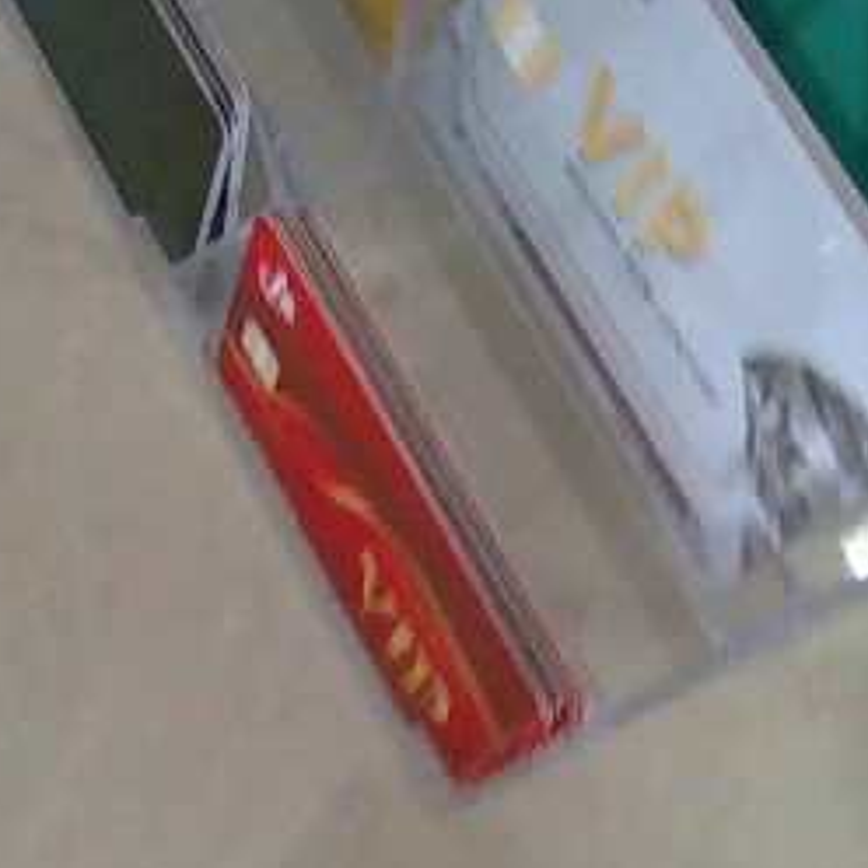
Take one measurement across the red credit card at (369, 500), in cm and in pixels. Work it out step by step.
Actual span: about 8.7 cm
Opposite edges: (238, 280), (521, 755)
Apparent span = sqrt((521 - 238)^2 + (755 - 280)^2) = 553 px
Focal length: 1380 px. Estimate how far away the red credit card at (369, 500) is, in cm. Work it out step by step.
Depth = focal length * actual span / apparent span = 1380 * 8.7 / 553 = 21.7 cm
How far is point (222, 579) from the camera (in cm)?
25.0
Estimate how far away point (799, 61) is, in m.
0.164
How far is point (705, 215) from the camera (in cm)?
16.6
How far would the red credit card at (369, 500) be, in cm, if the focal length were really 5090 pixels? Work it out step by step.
Depth = focal length * actual span / apparent span = 5090 * 8.7 / 553 = 80.1 cm
